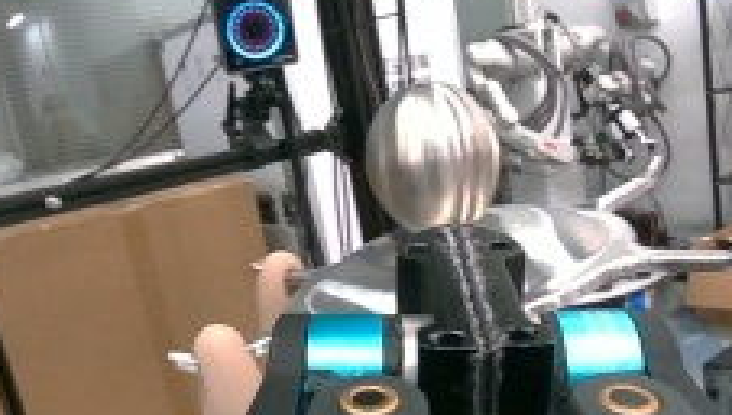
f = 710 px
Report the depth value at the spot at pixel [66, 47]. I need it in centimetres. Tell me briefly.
The z-distance from the camera to the spot at pixel [66, 47] is 266.4 centimetres.

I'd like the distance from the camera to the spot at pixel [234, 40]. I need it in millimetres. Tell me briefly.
Along the camera's viewing axis, the spot at pixel [234, 40] is 1192 millimetres out.

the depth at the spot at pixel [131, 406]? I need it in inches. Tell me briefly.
In this image, the depth of the spot at pixel [131, 406] is roughly 73.7 inches.

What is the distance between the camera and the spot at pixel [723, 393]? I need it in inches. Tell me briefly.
Looking through the camera, the spot at pixel [723, 393] is about 59.1 inches away.

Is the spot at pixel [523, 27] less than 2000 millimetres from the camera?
no

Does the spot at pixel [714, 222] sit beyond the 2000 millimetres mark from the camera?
yes

